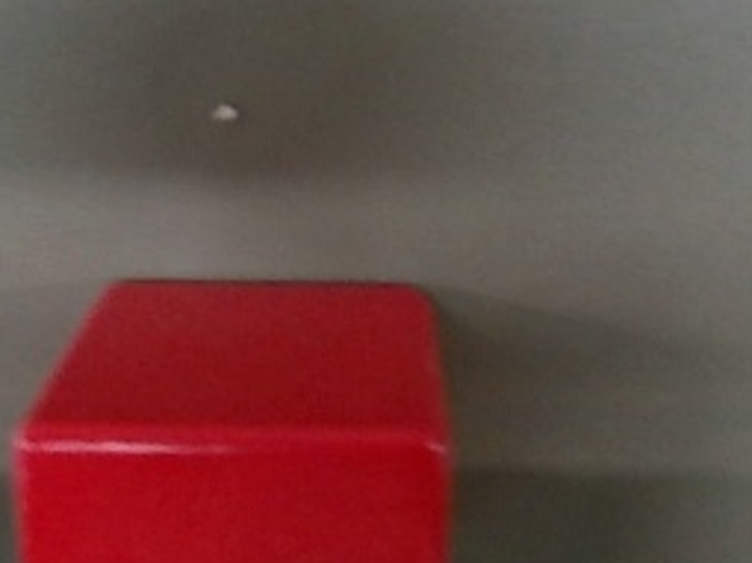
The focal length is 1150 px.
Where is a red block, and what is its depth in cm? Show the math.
Pixel: (237, 443)
Endpoints: (22, 534), (446, 534)
Apparent size = 446 - 22 = 424 px
Actual size ≈ 4.8 cm
Depth = focal length × actual size / apparent size = 1150 × 4.8 / 424 = 13.0 cm
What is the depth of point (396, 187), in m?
0.170
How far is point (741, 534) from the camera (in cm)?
18.5
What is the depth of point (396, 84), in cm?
16.6
